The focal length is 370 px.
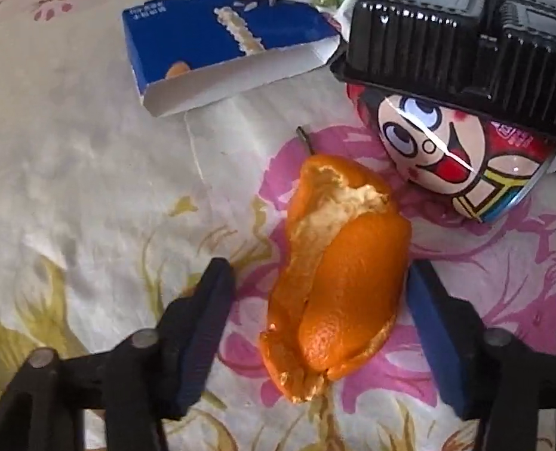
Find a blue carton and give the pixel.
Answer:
(222,45)

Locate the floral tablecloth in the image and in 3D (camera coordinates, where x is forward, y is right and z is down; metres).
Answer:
[37,170], at (0.133, -0.104, -0.020)

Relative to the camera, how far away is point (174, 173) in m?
0.142

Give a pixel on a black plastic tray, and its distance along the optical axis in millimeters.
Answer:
(479, 51), 97 millimeters

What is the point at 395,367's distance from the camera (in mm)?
119

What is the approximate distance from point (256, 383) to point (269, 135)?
0.321 feet

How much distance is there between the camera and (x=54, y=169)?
0.440 feet

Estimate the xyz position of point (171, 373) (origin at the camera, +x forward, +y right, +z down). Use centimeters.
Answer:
(7.6, -2.4, 3.4)

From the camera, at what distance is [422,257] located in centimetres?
13.7

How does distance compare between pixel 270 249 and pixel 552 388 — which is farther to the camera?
pixel 270 249

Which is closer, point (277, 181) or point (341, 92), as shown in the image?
point (277, 181)

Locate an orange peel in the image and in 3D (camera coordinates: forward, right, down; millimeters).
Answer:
(335, 277), at (108, 17, 16)

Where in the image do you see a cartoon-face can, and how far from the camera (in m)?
(455,164), 0.120 m

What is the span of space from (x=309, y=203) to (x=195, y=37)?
3.46 inches

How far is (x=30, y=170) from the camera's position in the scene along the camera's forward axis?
13.2 centimetres

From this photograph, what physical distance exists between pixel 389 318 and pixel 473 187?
0.057 m

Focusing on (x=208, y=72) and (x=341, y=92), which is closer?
(x=208, y=72)

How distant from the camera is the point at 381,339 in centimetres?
10.7

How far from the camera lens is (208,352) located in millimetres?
94

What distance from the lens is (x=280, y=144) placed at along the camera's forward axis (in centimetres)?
15.0

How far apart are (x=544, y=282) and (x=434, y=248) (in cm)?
6.3

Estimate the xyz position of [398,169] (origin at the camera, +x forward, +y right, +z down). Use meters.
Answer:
(0.147, 0.050, -0.023)
